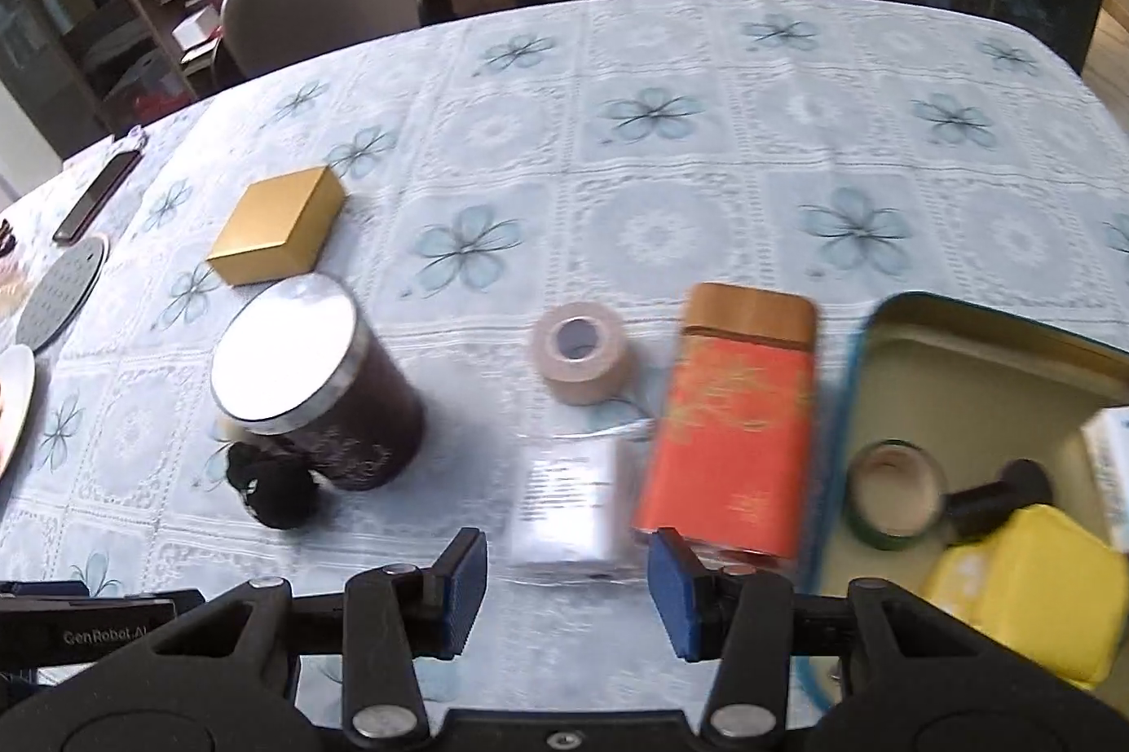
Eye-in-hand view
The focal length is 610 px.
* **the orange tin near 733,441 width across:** 59 mm
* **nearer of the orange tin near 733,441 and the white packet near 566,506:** the orange tin
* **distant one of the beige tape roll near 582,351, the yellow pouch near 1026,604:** the beige tape roll
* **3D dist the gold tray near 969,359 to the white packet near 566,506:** 227 mm
